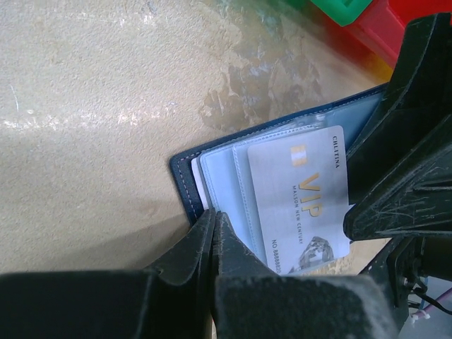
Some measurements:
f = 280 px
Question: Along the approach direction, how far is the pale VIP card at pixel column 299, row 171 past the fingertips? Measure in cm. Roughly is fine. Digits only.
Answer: 2

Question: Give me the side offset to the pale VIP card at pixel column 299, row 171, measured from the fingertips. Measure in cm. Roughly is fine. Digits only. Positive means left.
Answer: -5

